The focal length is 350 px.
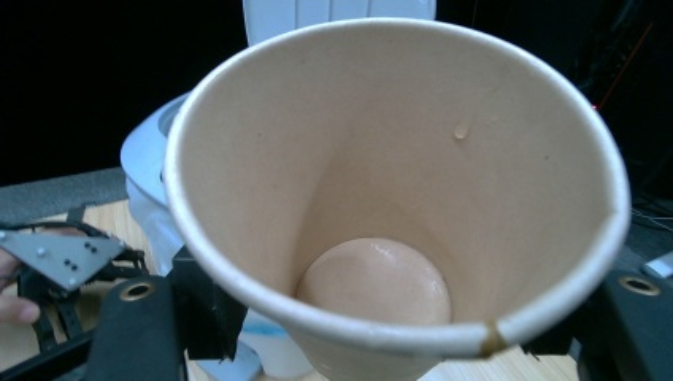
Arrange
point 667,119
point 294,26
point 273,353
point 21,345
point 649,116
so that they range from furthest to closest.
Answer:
point 649,116
point 667,119
point 21,345
point 273,353
point 294,26

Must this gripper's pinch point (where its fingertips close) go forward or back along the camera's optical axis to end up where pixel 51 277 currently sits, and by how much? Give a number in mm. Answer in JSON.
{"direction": "forward", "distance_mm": 184}

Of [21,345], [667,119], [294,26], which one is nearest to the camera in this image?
[294,26]

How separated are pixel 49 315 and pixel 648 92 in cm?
201.9

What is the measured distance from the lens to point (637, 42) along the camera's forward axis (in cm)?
150.1

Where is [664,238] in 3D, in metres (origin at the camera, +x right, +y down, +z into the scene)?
(1.416, 0.210, 1.480)

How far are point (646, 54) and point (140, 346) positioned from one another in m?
2.079

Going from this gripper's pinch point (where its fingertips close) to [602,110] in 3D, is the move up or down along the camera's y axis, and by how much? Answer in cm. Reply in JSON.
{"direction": "up", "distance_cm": 40.3}

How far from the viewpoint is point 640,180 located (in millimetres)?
1358

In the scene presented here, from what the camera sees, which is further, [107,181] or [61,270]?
[107,181]

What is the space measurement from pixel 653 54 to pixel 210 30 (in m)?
1.833

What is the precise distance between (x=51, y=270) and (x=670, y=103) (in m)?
1.864

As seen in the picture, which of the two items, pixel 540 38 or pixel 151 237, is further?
pixel 540 38

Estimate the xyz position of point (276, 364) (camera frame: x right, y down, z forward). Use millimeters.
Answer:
(-55, 163, 322)

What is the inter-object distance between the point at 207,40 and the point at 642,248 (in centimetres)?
194.5

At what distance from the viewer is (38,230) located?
0.317 metres

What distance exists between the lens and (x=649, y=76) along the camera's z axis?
4.814ft

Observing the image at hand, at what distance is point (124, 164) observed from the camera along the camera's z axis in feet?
0.727

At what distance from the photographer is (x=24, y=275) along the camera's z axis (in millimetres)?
308

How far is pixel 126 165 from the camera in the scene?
221 mm

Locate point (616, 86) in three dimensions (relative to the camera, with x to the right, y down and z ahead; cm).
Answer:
(132.2, -48.8, 161.2)

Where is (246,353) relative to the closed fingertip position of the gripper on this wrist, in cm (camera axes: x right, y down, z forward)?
(-9.8, 15.6, 23.1)

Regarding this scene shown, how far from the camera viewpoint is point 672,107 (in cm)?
129.5

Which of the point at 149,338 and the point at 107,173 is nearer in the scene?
the point at 149,338

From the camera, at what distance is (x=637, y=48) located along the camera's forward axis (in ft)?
4.929

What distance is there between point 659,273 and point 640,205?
0.468m

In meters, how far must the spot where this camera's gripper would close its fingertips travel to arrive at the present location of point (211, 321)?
0.058
